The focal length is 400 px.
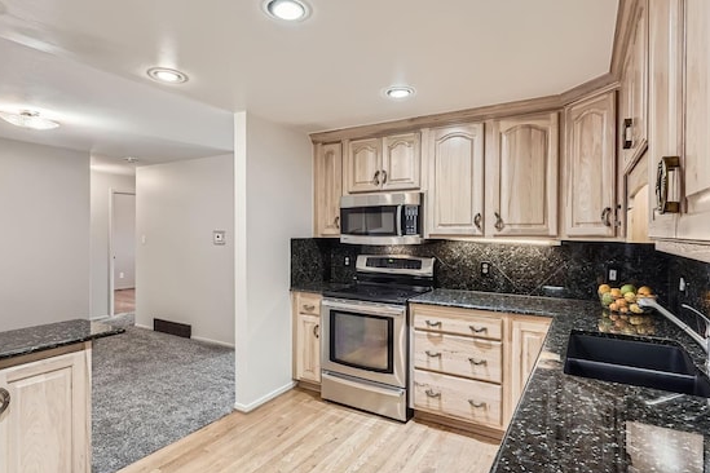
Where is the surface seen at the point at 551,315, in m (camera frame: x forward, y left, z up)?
(2.44, -1.20, -0.48)

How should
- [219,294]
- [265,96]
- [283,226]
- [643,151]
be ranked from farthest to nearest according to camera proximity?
[219,294] → [283,226] → [265,96] → [643,151]

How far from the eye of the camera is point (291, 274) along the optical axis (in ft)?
11.6

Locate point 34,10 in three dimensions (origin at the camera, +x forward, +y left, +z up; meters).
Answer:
(1.57, 1.28, 0.90)

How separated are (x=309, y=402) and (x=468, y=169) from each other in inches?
88.9

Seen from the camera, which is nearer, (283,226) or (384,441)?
(384,441)

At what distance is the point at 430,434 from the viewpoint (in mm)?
2804

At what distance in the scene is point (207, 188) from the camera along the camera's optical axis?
5.08 metres

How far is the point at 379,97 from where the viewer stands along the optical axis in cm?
265

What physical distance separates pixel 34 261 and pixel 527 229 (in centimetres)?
512

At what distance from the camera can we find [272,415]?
121 inches

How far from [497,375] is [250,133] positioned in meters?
2.50

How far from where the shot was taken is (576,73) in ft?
7.27

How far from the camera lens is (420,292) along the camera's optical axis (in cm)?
317

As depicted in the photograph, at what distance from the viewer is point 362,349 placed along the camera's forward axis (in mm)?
3125

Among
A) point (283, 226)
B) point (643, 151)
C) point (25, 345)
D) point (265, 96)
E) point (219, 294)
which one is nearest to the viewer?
point (643, 151)

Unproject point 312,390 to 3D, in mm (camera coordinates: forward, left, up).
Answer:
(3510, 371, -1344)

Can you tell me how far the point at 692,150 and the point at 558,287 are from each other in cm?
250

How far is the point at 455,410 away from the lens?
2.81m

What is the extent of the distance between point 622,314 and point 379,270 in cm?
181

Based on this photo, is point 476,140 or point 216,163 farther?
point 216,163

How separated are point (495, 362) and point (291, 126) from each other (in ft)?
8.00

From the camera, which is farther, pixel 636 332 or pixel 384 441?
pixel 384 441
